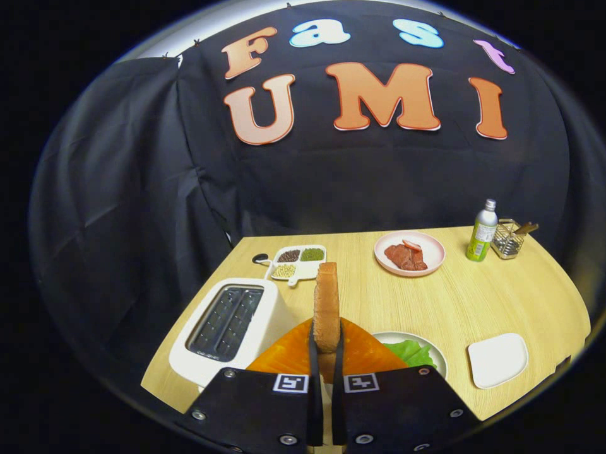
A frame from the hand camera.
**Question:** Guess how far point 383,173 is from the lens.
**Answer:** Approximately 0.656 m.

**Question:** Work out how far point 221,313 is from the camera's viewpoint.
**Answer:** Approximately 0.240 m.

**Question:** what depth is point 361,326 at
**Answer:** Approximately 0.339 m.

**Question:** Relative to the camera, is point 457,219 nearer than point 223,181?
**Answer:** Yes.

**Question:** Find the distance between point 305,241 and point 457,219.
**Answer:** Approximately 0.590 m.

